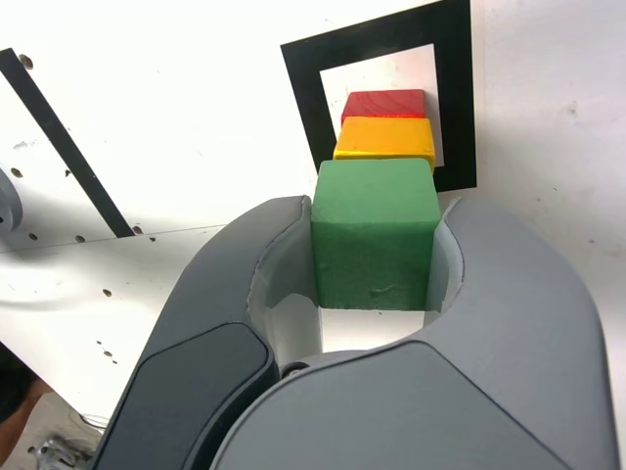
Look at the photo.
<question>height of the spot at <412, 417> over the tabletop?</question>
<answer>19.3 cm</answer>
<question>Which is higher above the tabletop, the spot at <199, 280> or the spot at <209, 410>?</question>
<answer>the spot at <209, 410></answer>
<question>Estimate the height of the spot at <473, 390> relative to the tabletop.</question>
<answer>18.8 cm</answer>
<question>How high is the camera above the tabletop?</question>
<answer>22.2 cm</answer>
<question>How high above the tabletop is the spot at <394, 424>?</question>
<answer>19.5 cm</answer>
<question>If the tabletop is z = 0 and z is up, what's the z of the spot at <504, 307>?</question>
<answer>17.0 cm</answer>
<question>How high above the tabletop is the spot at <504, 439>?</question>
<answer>19.5 cm</answer>
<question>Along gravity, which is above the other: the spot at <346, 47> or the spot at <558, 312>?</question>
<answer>the spot at <558, 312></answer>
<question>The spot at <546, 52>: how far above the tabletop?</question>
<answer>0.0 cm</answer>
